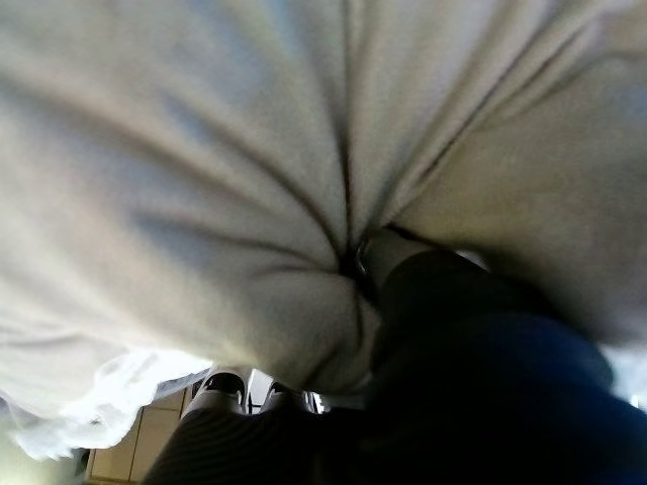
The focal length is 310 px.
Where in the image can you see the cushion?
[202, 153]

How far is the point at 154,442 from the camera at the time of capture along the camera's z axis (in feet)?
3.844
